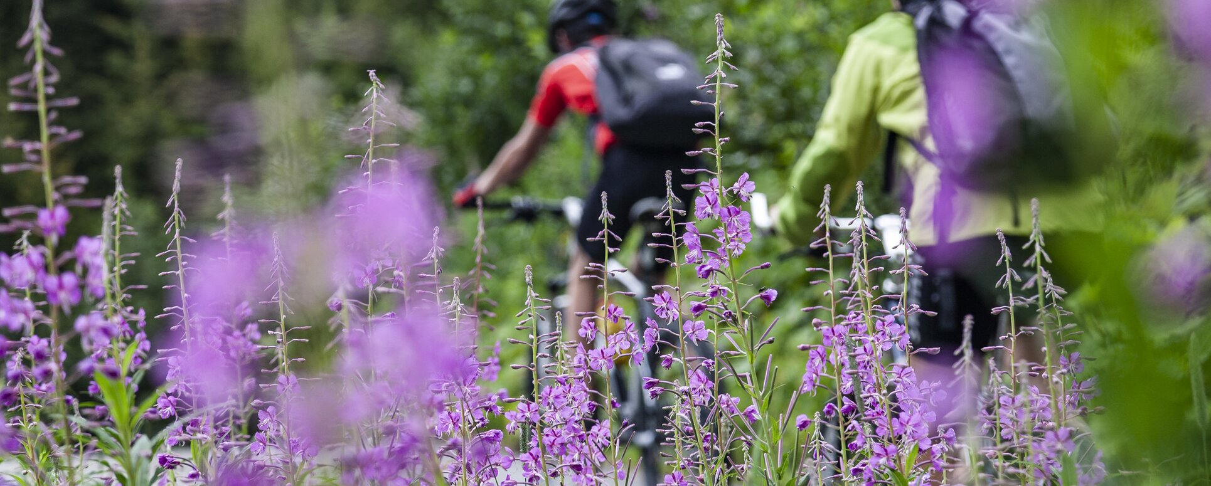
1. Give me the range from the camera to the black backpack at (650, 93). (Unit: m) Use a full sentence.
In camera coordinates, the black backpack at (650, 93) has a depth of 4.658 meters.
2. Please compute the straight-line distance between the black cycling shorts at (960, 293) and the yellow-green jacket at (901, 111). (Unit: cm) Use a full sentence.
The distance separating the black cycling shorts at (960, 293) and the yellow-green jacket at (901, 111) is roughly 49.3 centimeters.
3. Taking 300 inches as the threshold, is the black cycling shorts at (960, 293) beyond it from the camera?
no
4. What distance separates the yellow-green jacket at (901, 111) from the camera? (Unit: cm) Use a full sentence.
Along the camera's viewing axis, the yellow-green jacket at (901, 111) is 346.7 centimeters out.
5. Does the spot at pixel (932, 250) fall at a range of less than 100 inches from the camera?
no
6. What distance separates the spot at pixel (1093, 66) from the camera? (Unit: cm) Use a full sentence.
The camera is separated from the spot at pixel (1093, 66) by 184.7 centimeters.
